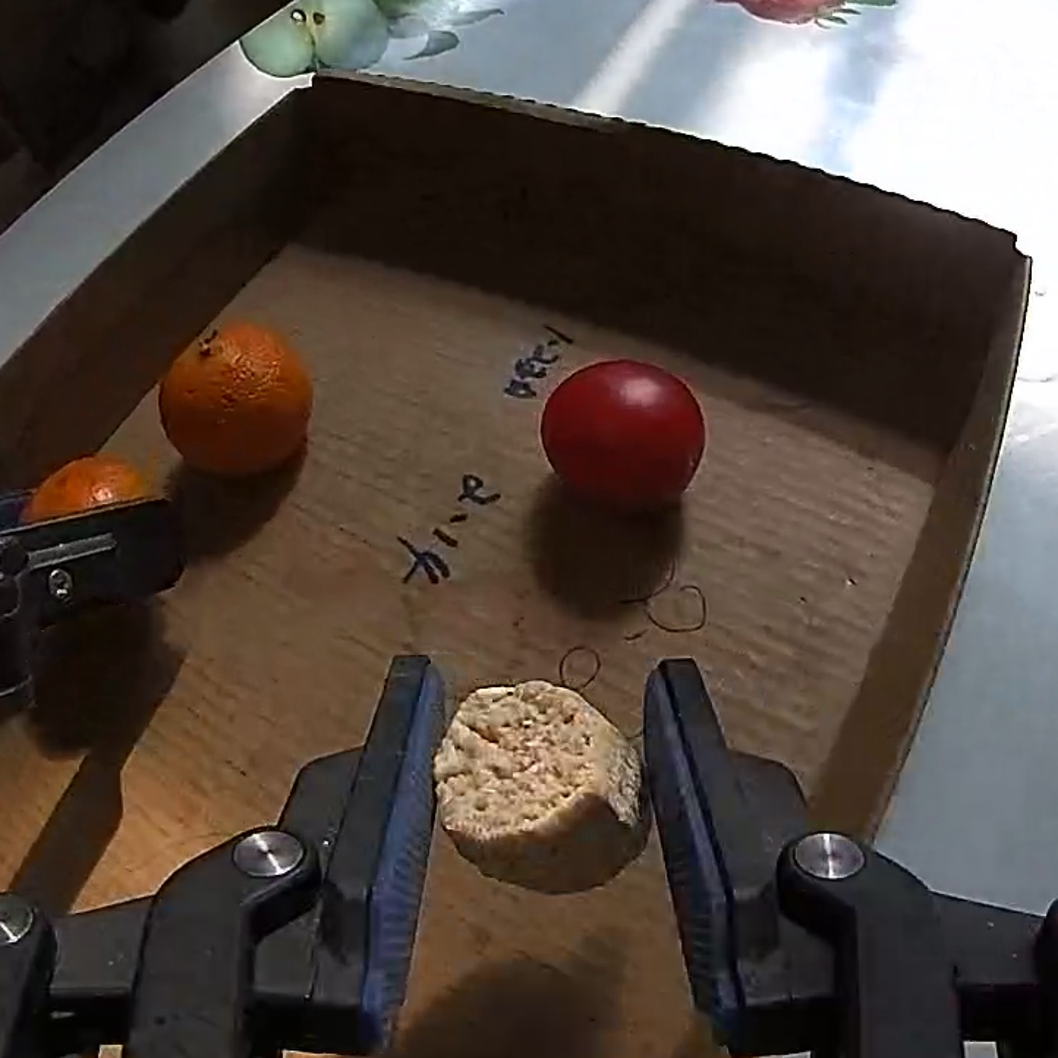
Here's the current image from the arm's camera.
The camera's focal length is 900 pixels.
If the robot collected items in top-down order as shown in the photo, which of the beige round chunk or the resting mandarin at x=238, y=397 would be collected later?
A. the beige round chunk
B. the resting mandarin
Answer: A
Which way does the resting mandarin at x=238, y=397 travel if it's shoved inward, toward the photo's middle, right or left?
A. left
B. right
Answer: B
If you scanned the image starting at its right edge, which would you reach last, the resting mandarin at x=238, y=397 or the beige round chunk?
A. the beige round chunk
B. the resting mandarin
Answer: B
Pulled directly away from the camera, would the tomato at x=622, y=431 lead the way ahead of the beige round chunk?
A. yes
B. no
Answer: A
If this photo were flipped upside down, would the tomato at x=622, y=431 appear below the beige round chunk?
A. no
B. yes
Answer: B
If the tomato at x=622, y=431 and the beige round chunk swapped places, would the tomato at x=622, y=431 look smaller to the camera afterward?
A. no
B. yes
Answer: A
